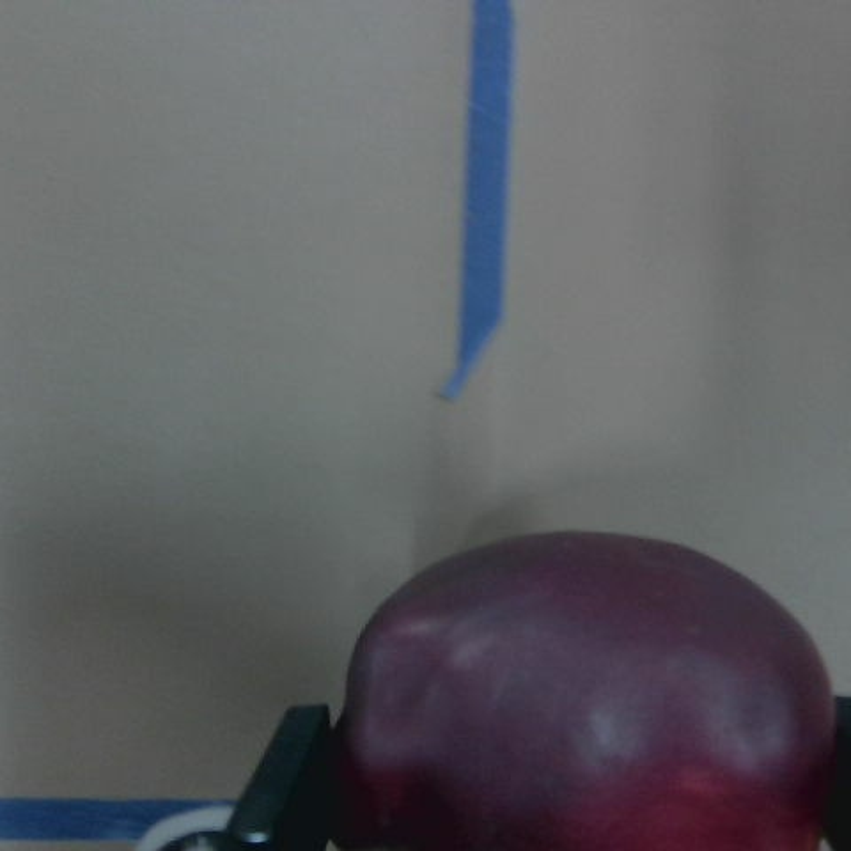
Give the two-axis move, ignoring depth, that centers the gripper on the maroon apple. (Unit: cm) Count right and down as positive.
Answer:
(-0.2, -1.8)
